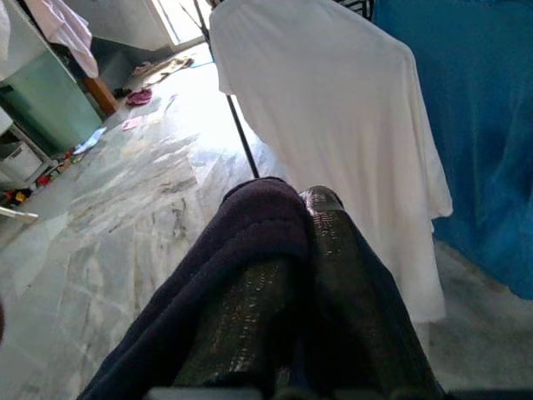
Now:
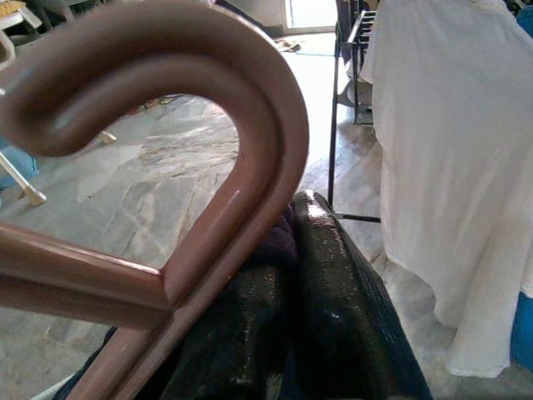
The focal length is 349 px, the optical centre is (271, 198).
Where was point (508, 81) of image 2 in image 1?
[348, 51]
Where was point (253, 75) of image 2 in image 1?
moved
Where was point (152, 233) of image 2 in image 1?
[107, 296]
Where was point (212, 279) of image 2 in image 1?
moved
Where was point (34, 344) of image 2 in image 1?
out of view
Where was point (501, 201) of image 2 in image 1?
[387, 155]
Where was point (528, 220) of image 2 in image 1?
[412, 164]
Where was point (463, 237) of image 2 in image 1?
[374, 196]
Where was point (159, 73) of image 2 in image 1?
moved
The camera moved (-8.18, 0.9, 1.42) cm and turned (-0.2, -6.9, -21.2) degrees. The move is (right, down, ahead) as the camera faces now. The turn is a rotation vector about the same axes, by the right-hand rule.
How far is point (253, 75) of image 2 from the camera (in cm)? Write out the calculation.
In image 1: it moved, so can't triangulate
Estimated depth ≈ 7.3 cm
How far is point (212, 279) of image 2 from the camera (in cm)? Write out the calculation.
In image 1: it moved, so can't triangulate
Estimated depth ≈ 6.2 cm
